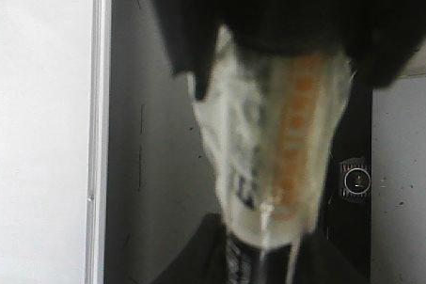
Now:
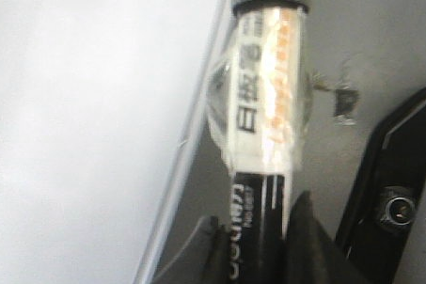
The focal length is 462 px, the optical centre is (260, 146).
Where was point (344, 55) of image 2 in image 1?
hidden
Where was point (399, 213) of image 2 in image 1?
[356, 184]
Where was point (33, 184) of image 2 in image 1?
out of view
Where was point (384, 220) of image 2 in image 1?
[346, 194]
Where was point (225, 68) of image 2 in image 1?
moved
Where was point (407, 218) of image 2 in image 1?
[365, 186]
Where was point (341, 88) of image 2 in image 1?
hidden
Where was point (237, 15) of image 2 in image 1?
moved
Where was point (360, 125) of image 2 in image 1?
hidden
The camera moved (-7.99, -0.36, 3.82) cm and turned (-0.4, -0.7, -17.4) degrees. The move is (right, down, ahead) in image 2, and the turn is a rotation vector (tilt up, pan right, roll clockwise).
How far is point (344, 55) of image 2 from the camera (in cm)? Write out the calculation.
Same point in image 1: hidden, so can't triangulate
Depth by eye ≈ 97.5 cm
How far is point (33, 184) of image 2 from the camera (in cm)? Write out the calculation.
Same point in image 1: out of view, so can't triangulate
Depth by eye ≈ 25.9 cm
